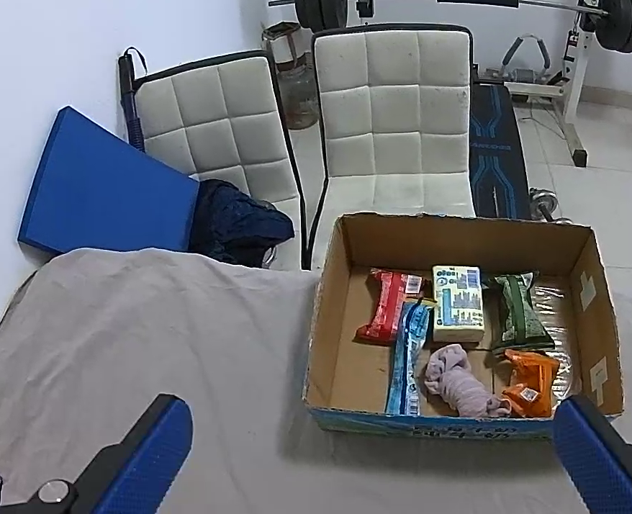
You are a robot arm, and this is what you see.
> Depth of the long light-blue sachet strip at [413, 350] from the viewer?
19.1 inches
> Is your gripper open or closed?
My gripper is open, with its two fingers spread wide apart.
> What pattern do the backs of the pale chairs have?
Stitched grid of padded squares
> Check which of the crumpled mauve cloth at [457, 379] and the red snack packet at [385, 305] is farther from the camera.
the red snack packet
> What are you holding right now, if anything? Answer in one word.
Nothing
